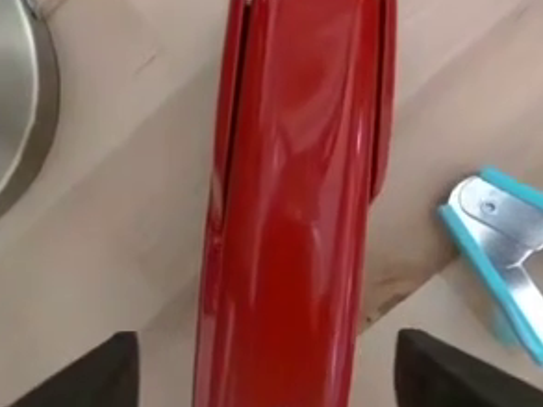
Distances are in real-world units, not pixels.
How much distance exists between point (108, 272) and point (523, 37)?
0.14 metres

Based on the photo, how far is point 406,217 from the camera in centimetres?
18.1

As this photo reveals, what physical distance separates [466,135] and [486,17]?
1.32 inches

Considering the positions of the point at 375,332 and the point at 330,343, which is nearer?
the point at 330,343

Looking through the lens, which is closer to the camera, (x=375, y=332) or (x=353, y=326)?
(x=353, y=326)

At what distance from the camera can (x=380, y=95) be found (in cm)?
13.6

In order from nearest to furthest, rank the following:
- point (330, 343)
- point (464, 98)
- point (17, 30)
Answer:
point (330, 343), point (17, 30), point (464, 98)

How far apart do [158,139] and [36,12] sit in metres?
0.05

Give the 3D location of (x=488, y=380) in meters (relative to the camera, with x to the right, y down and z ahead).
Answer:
(0.030, 0.025, 0.085)

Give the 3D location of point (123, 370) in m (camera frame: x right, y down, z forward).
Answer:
(-0.023, 0.026, 0.090)

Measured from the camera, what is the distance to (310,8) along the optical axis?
134mm

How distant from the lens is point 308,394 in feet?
0.40

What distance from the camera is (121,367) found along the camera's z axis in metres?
0.09

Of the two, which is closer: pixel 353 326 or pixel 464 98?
pixel 353 326

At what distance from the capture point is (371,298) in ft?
0.60

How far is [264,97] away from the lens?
13.0 centimetres

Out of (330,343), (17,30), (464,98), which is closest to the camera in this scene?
(330,343)

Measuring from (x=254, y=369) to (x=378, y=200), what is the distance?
77mm

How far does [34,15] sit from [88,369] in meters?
0.12

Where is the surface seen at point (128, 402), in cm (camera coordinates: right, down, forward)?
(-2.4, 3.3, 9.6)

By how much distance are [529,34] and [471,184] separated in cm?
4.7

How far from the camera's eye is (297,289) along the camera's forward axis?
123mm

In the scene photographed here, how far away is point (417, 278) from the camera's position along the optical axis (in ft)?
0.60
